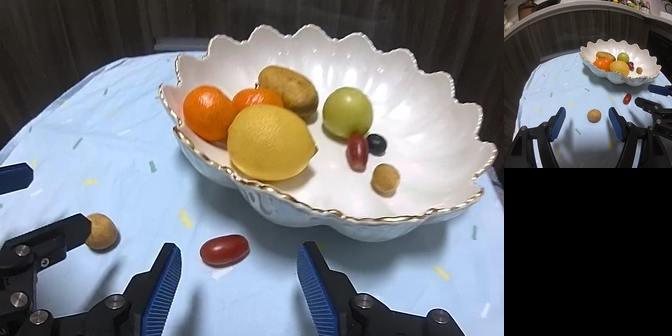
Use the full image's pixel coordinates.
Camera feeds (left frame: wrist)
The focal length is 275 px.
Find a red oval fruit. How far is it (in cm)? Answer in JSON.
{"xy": [224, 249], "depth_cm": 16.2}
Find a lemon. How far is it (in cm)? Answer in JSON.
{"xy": [270, 142], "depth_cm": 17.5}
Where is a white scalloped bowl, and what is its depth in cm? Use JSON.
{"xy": [322, 38], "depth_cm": 29.6}
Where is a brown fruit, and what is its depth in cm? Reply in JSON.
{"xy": [101, 230], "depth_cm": 16.5}
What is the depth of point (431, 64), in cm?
44.3
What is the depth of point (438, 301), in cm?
13.0
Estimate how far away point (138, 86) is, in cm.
33.5
